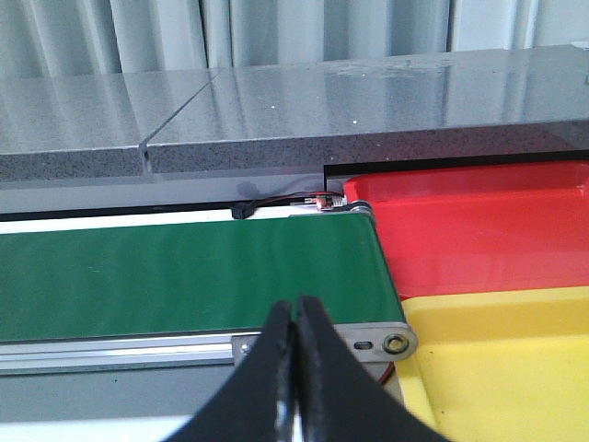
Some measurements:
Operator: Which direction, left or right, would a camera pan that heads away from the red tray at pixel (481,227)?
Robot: Left.
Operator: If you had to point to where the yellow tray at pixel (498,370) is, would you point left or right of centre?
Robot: Right.
